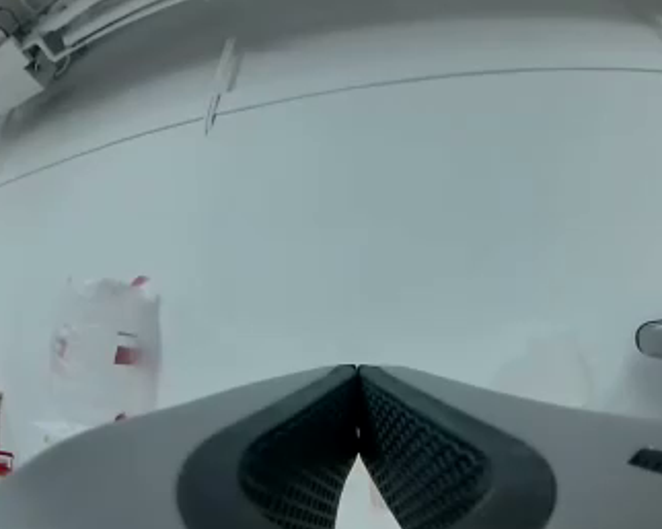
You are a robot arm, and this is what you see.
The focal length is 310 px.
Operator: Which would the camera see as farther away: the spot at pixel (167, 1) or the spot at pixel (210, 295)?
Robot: the spot at pixel (167, 1)
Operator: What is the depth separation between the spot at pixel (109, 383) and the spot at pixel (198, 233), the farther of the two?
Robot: 26.2 centimetres
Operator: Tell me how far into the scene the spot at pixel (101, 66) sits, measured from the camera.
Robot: 200.0 centimetres
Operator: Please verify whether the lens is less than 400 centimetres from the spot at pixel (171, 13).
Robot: yes
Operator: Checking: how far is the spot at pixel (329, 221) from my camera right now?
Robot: 103.4 centimetres
